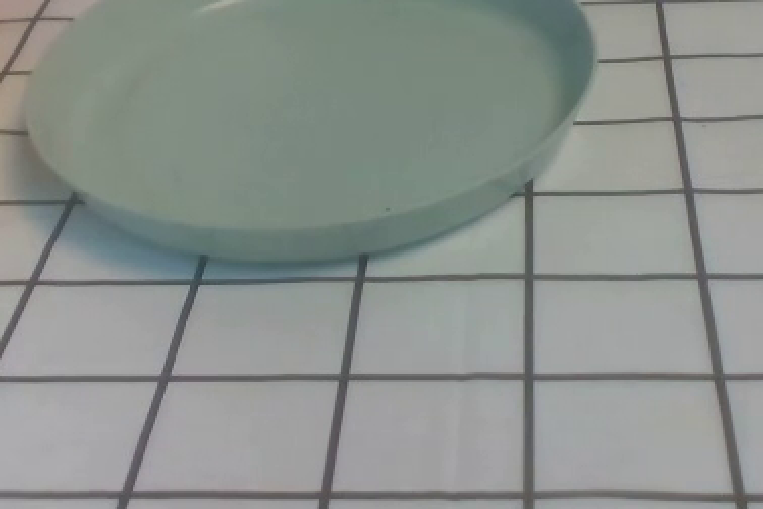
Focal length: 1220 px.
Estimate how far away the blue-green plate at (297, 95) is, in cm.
39.1
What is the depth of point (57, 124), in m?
0.40
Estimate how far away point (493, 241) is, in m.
0.36
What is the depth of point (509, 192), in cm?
36.6
